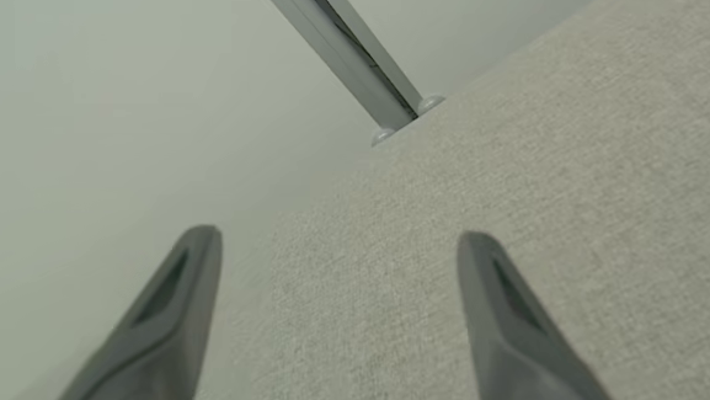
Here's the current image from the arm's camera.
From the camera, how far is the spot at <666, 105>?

26.3 centimetres

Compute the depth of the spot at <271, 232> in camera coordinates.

44.3 centimetres

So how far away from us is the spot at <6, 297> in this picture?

91.2 centimetres

